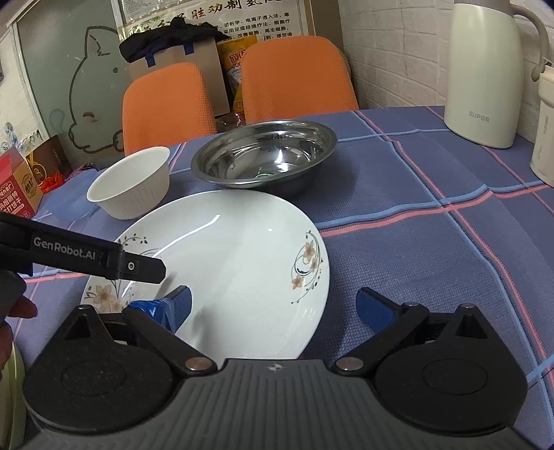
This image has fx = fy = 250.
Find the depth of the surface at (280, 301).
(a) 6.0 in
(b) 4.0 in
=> a
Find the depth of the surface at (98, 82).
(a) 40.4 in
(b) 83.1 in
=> a
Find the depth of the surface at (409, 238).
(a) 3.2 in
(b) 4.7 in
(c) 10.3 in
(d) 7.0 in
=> d
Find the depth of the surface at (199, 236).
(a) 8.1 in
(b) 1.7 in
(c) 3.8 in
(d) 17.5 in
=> a
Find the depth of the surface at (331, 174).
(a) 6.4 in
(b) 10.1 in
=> b
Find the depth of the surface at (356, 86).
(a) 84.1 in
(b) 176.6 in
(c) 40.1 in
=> c
